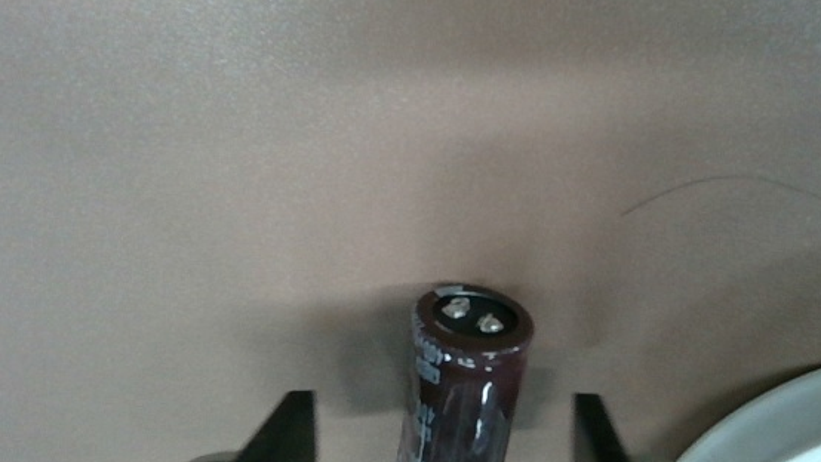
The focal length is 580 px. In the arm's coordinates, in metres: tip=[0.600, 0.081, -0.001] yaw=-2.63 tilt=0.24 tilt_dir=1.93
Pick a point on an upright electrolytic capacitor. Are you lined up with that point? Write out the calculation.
Upright electrolytic capacitor: at (463, 412)
Where the gripper would land: (442, 435)
Offset right in the picture ≈ 0.008 m
Offset up in the picture ≈ 0.026 m
Picture right, in the arm's axes = (cos(yaw), sin(yaw)) = (cos(-2.63), sin(-2.63)) = (-0.872, -0.490)
Picture up, in the arm's axes = (-sin(yaw), cos(yaw)) = (0.490, -0.872)
Move = offset right × picture right + offset up × picture up = 0.008 × (-0.872, -0.490) + 0.026 × (0.490, -0.872) = (0.006, -0.027) m
Goal = tip + move = (0.600, 0.081) + (0.006, -0.027) = (0.606, 0.054) m
Distance to move = √(0.006² + (-0.027)²) = 0.028 m
Lined up (within 0.02 m)? 0.028 ≥ 0.02, so no
